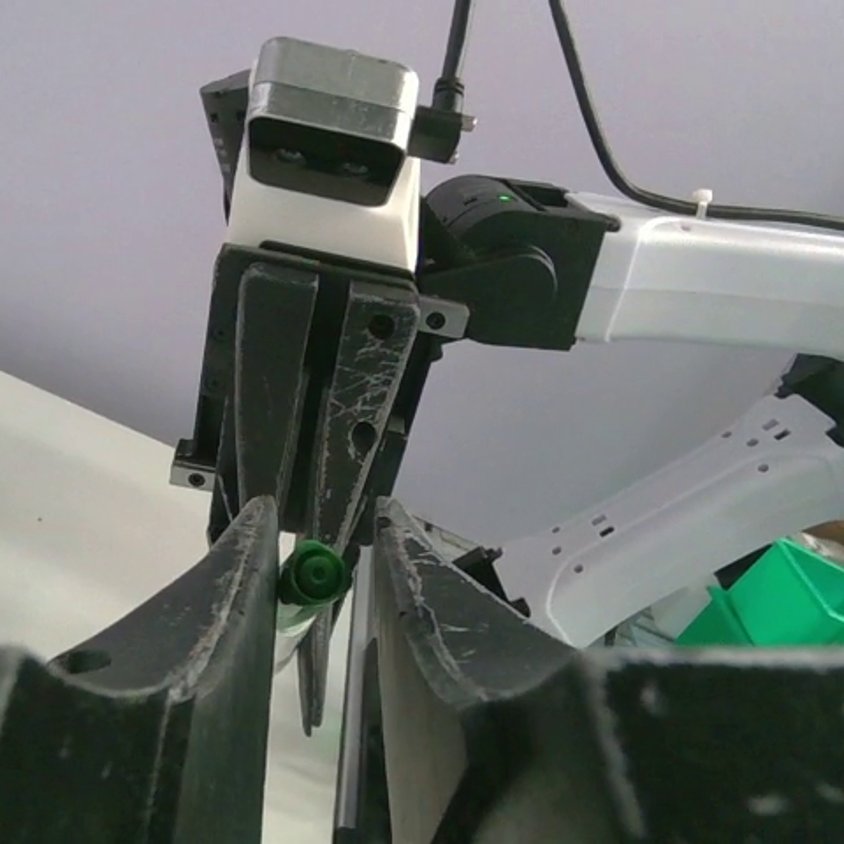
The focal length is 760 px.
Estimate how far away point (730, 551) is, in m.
0.401
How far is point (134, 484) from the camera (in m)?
0.627
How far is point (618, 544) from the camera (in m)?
0.412
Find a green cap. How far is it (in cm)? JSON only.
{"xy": [317, 572], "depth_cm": 14.1}
